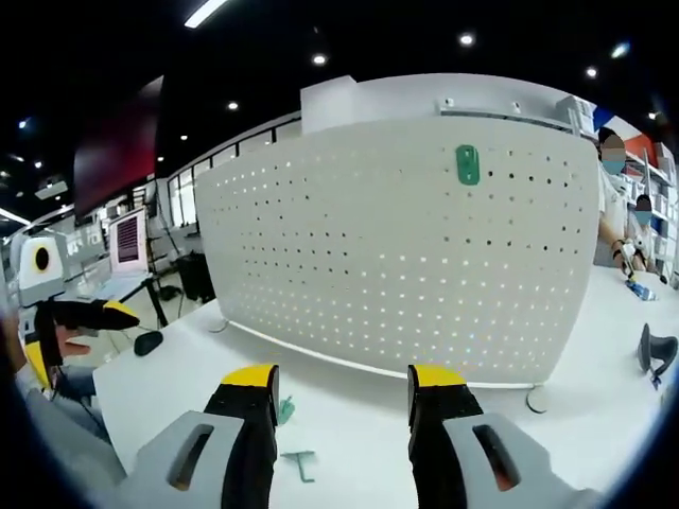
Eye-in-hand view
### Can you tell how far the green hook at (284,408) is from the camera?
approximately 26.9 cm

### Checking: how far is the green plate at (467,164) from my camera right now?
approximately 19.8 cm

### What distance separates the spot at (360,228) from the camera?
approximately 27.8 cm

